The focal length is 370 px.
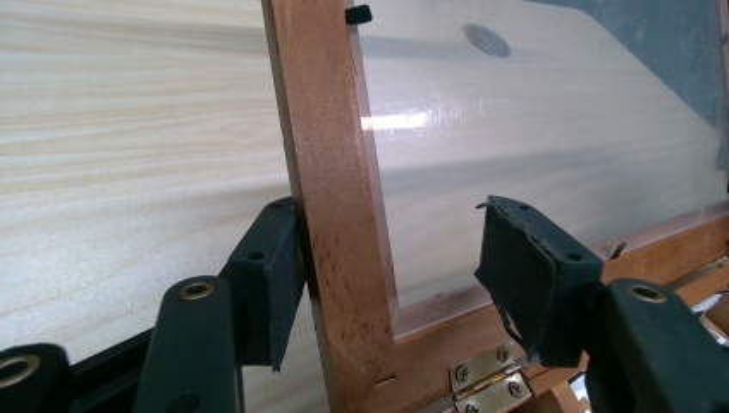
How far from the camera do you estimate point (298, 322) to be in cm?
14.3

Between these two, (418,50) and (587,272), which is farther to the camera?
(418,50)

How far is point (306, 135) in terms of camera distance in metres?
0.081

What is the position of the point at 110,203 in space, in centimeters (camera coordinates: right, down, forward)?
(-10.1, -0.1, 14.7)

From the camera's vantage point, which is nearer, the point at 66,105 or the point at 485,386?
the point at 485,386

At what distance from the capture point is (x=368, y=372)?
82 millimetres

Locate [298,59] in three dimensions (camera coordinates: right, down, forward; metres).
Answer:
(-0.014, -0.032, 0.081)

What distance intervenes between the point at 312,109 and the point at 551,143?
25.3 centimetres

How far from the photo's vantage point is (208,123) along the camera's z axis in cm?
18.5

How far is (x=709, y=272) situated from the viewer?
16.6 centimetres

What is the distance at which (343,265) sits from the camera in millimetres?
81

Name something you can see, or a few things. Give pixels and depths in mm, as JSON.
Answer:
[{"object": "brass hinge", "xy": [480, 382], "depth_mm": 87}]

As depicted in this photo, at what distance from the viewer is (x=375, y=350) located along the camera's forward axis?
0.083 metres

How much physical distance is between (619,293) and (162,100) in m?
0.199

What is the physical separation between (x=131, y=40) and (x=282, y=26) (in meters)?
0.168

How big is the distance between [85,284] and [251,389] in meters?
0.068

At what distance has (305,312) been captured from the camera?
0.465ft
